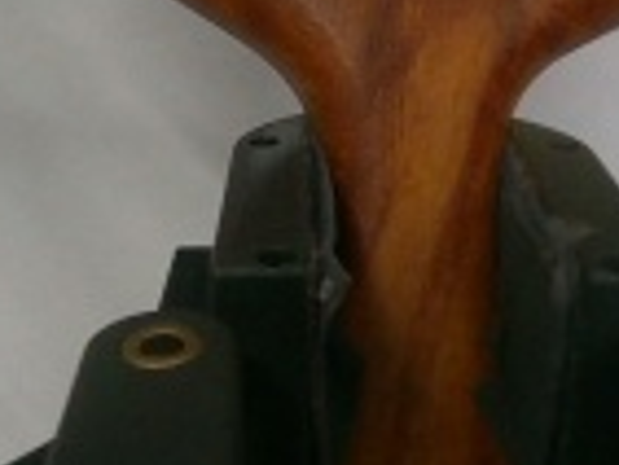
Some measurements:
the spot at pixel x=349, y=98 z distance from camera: 3.1 inches
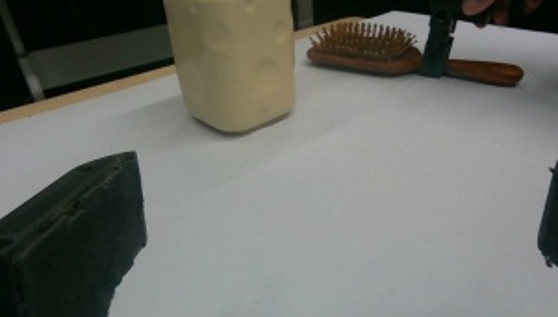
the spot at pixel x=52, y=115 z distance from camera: 16.1 inches
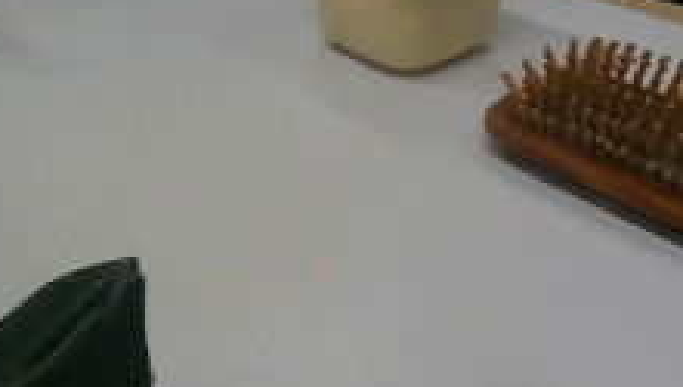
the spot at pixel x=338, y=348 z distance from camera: 8.1 inches
